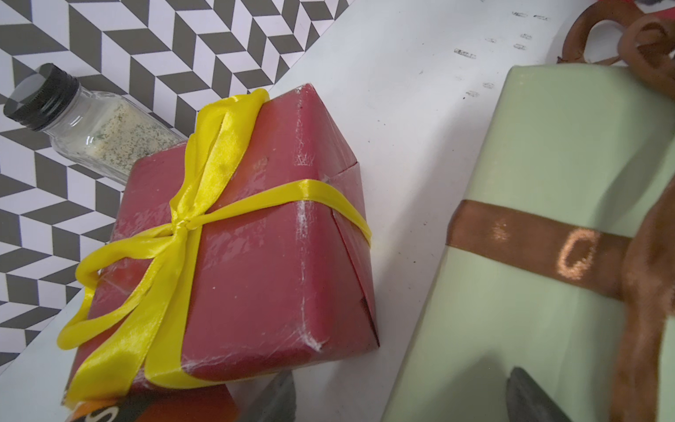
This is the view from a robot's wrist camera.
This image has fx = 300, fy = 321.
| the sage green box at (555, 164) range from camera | 0.10 meters. |
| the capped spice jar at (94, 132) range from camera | 0.26 meters. |
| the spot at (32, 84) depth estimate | 0.25 meters. |
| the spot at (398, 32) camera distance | 0.29 meters. |
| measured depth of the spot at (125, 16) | 0.29 meters. |
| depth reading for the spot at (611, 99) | 0.10 meters. |
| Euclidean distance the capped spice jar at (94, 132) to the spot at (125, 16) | 0.11 meters. |
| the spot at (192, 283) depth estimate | 0.15 meters. |
